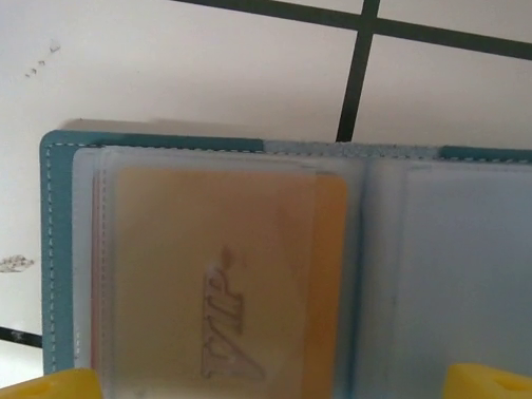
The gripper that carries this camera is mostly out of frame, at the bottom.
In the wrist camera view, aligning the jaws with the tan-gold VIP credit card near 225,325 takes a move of 1.1 centimeters left and 0.7 centimeters up.
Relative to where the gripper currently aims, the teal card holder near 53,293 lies 5.7 centimeters left and 1.0 centimeters up.
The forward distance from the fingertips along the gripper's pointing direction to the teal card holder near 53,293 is 2.3 centimeters.
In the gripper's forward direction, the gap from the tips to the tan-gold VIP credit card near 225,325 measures 1.3 centimeters.
